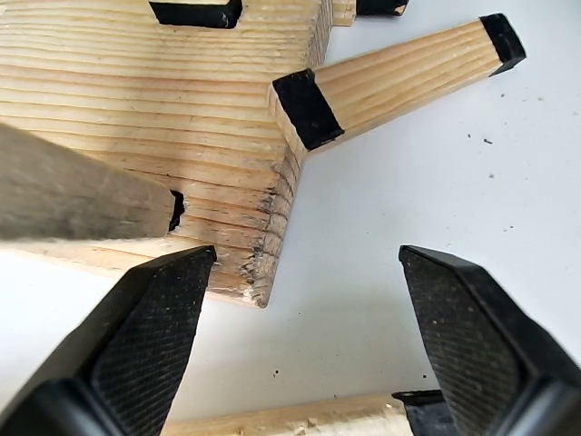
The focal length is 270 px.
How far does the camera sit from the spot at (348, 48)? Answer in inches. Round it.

6 inches

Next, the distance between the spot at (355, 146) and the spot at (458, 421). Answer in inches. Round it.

4 inches

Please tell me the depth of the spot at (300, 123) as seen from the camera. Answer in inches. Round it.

4 inches

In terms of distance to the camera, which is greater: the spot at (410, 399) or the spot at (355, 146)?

The spot at (355, 146)

